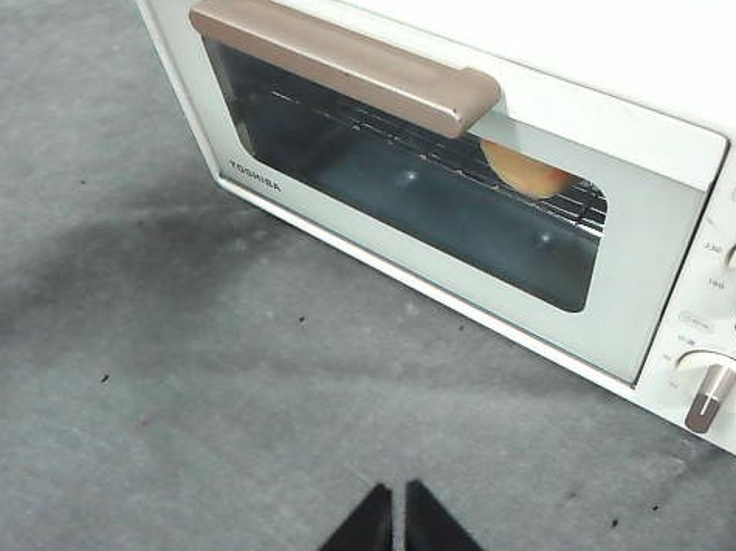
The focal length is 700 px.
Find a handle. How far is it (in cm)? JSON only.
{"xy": [442, 99], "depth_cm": 24.3}
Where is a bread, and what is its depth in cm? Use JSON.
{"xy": [535, 178], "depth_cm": 31.8}
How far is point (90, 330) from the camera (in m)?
0.45
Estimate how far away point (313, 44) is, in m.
0.28
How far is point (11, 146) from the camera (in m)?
0.56
